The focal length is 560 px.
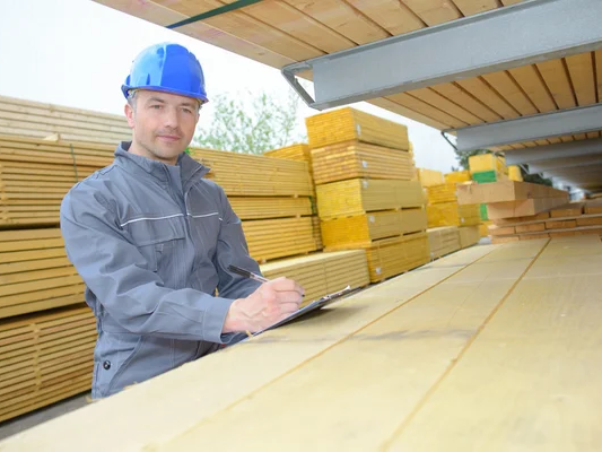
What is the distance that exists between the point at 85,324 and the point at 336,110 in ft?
18.5

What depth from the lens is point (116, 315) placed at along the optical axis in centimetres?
195

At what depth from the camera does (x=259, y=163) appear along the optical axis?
27.5 feet

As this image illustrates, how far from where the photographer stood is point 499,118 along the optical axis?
5.35m

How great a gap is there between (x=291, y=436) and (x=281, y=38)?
2.23 meters

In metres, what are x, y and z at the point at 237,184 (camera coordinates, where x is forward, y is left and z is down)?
(7.81, 0.89, -0.58)

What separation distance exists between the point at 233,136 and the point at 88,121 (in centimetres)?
1690

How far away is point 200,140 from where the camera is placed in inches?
908

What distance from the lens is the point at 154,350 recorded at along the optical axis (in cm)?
213

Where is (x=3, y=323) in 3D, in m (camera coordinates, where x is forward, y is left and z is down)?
(5.16, 2.77, 0.91)

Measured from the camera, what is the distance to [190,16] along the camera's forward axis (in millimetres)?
2459

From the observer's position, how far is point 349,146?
9346mm

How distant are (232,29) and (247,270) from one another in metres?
1.14

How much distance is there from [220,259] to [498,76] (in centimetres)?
250

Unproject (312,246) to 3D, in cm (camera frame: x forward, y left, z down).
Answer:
(942, -19, 35)

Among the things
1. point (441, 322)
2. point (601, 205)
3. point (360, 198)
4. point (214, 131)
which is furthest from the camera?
point (214, 131)

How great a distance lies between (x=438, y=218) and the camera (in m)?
15.7

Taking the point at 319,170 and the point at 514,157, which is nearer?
the point at 514,157

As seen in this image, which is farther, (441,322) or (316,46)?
(316,46)

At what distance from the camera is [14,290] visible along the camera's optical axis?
5.11 meters

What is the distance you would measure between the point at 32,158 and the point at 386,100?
349cm

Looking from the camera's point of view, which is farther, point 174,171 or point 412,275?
point 412,275

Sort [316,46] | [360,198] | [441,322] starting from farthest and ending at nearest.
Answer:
[360,198], [316,46], [441,322]
